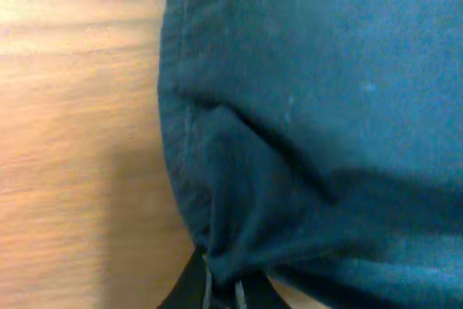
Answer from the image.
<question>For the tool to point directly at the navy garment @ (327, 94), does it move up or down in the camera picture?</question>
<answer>Up</answer>
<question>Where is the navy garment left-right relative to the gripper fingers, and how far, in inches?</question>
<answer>Right: 1.9 inches</answer>
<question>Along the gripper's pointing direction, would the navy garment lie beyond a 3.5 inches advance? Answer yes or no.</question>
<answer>No</answer>
